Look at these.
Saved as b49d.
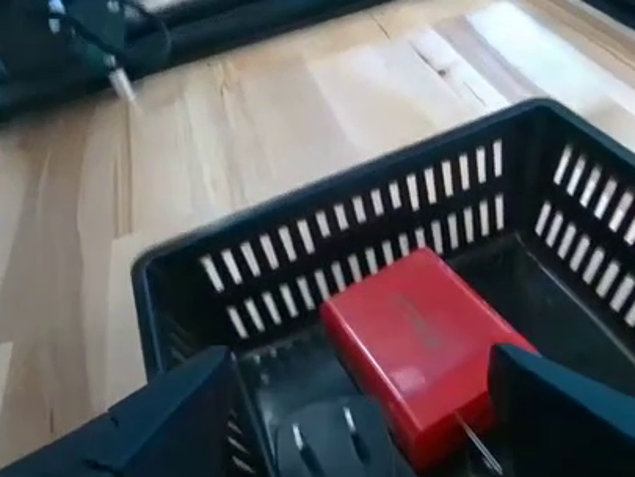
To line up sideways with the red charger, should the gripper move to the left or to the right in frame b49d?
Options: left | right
right

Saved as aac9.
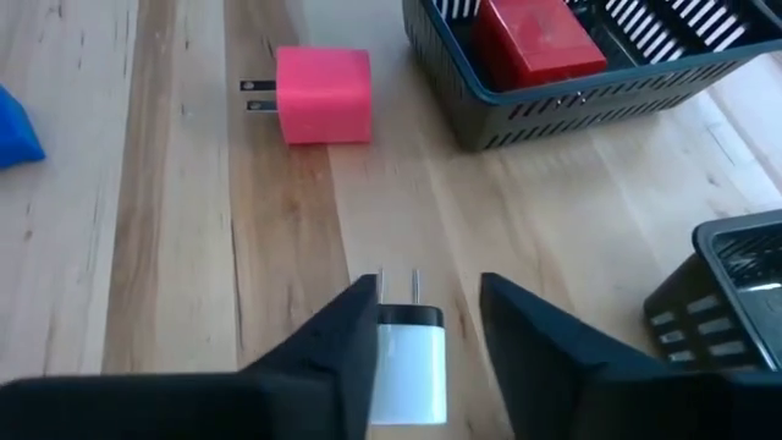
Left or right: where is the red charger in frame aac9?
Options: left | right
right

